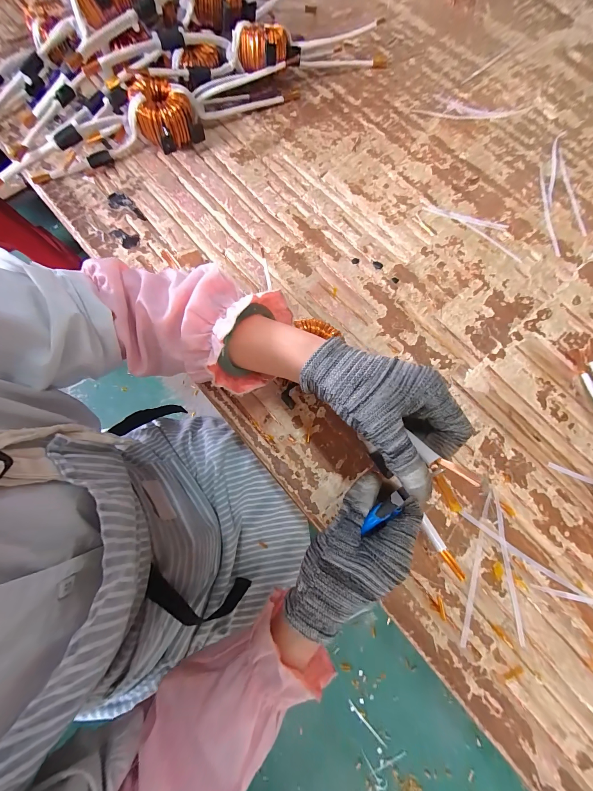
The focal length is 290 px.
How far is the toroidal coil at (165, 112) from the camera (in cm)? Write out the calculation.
Edges: (160, 78), (160, 147)
Actual size ≈ 9.8 cm
Size in the image = 147 - 78 = 69 px
Depth = focal length · actual size / size in the image = 290 · 9.8 / 69 = 41.2 cm
